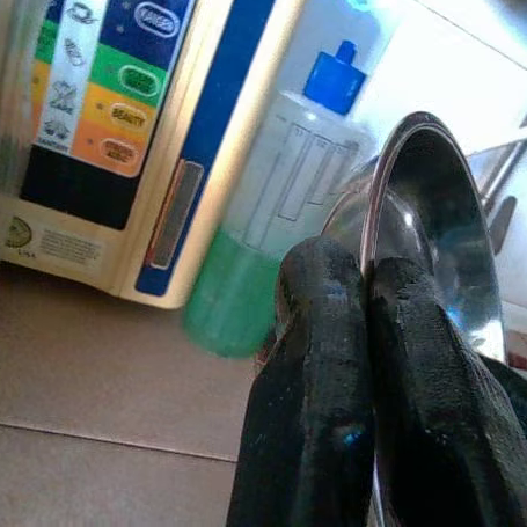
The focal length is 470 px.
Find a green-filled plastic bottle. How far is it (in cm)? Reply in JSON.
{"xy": [306, 147], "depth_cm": 25.7}
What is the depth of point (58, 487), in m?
0.196
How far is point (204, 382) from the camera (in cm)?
28.5
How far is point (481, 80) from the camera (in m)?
0.458
